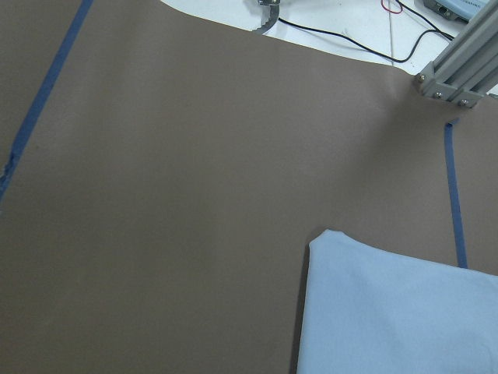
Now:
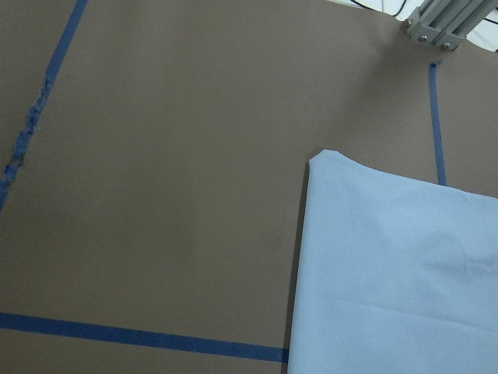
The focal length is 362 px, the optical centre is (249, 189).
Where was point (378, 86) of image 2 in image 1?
[388, 151]
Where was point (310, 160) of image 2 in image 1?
[310, 243]
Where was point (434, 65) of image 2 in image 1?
[450, 124]
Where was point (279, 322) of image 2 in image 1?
out of view
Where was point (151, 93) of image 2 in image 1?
[131, 167]
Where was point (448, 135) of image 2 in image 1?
[468, 206]
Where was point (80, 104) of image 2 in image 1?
[49, 182]
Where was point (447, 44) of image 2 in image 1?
[464, 101]
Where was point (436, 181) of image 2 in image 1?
[456, 263]
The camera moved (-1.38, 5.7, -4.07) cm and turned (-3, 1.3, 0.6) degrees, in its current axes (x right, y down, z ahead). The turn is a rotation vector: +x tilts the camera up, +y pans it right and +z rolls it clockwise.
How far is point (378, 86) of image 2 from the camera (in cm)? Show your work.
In image 1: (388, 151)
Lens distortion: small
Without the rotation = (388, 151) rotated by (3, -1.3, -0.6) degrees = (379, 131)
Shift in y = 131 - 86 = 45 px
Pixels from centre = 131 - 189 = -58 px
Depth = (focal length * move down - pixels from centre * move ahead) / shift = (362 * 5.7 - (-58) * (-4.07)) / 45 = (2063.4 - 236.06) / 45 = 1827.34 / 45 = 40.6 cm
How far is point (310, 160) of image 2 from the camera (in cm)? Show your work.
In image 1: (310, 243)
Lens distortion: small
Without the rotation = (310, 243) rotated by (3, -1.3, -0.6) degrees = (302, 223)
Shift in y = 223 - 160 = 63 px
Pixels from centre = 223 - 189 = 34 px
Depth = (focal length * move down - pixels from centre * move ahead) / shift = (362 * 5.7 - 34 * (-4.07)) / 63 = (2063.4 - (-138.38)) / 63 = 2201.78 / 63 = 34.9 cm
